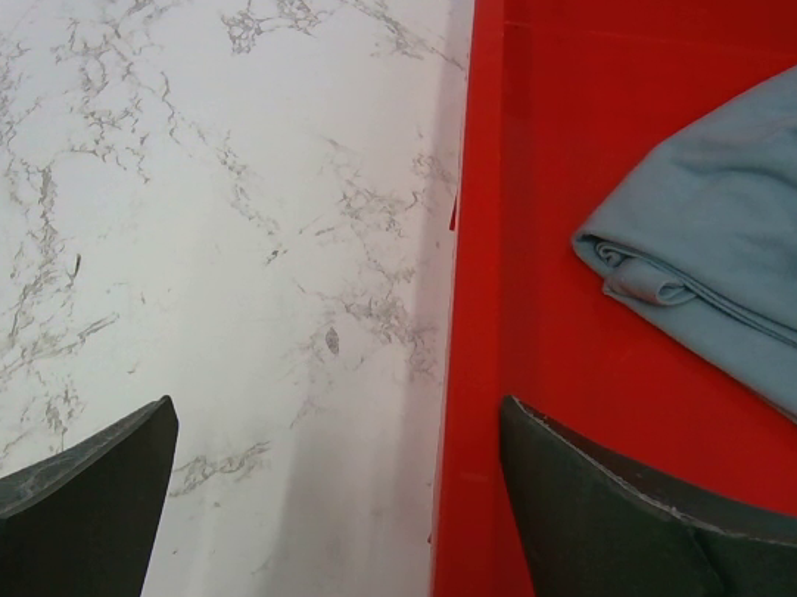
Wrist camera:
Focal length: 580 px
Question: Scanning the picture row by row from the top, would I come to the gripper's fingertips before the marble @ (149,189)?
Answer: no

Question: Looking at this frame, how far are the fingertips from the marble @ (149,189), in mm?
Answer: approx. 201 millimetres

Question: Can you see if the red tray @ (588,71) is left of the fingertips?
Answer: no

